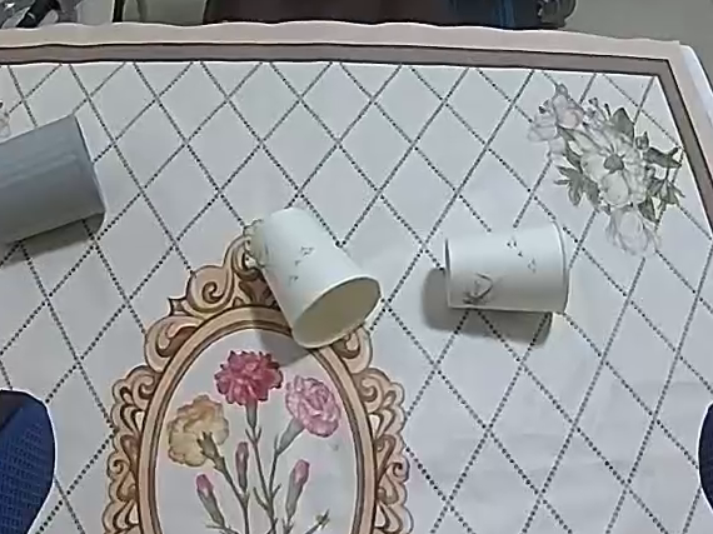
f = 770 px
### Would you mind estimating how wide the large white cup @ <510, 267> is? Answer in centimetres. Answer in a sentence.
The large white cup @ <510, 267> is approximately 5.9 centimetres in width.

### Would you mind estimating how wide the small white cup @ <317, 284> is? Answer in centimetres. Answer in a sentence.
The small white cup @ <317, 284> is approximately 5.9 centimetres in width.

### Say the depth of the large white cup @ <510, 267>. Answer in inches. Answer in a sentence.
The large white cup @ <510, 267> sits 22.3 inches from the camera.

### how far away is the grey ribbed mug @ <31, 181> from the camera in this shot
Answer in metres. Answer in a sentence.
Along the camera's viewing axis, the grey ribbed mug @ <31, 181> is 0.559 metres out.

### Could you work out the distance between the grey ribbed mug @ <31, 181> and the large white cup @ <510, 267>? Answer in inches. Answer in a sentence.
The Euclidean distance from the grey ribbed mug @ <31, 181> to the large white cup @ <510, 267> measures 14.7 inches.

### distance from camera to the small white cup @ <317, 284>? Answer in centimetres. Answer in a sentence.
The small white cup @ <317, 284> appears at a camera distance of 53.4 centimetres.

